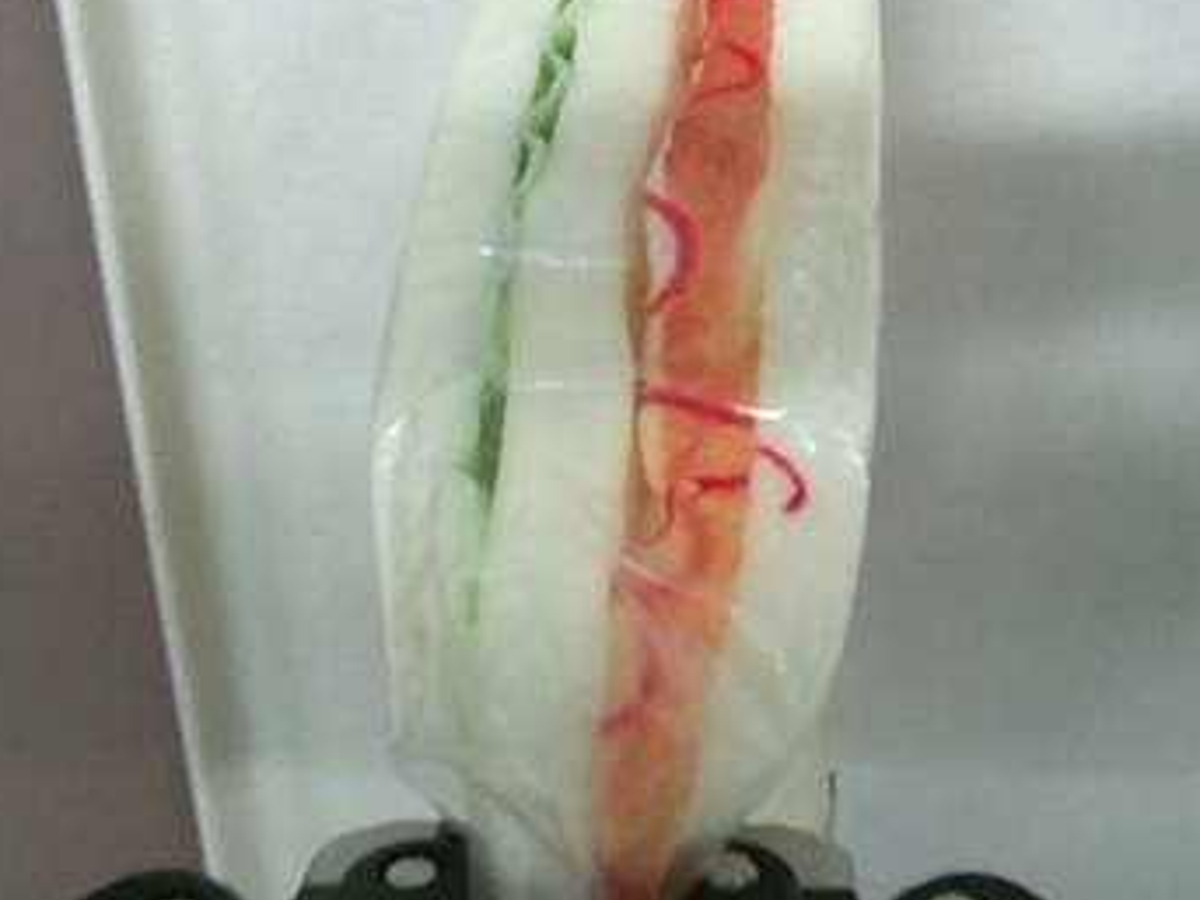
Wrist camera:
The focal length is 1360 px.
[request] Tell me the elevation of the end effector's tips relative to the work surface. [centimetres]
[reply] 8.1
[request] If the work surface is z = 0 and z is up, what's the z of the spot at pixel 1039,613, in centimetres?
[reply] 0.0
